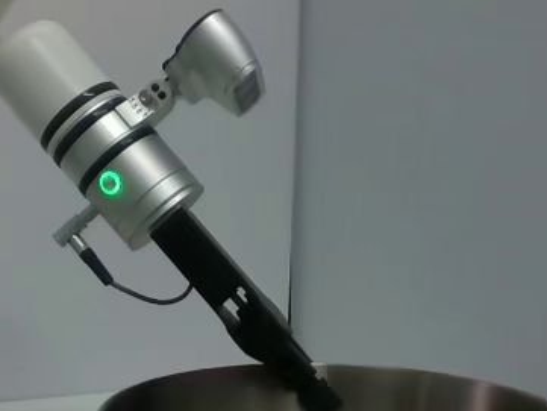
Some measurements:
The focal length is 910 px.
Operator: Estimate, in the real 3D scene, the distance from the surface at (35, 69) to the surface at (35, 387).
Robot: about 426 millimeters
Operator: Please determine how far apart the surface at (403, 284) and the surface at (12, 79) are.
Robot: about 462 millimeters
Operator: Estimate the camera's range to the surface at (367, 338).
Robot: about 916 millimeters
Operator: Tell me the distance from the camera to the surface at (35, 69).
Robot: about 530 millimeters
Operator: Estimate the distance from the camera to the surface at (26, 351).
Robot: about 854 millimeters
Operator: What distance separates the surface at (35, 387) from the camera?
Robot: about 861 millimeters
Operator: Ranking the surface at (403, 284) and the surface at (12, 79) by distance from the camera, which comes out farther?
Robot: the surface at (403, 284)
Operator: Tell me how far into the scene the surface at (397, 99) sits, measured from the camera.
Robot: about 884 millimeters
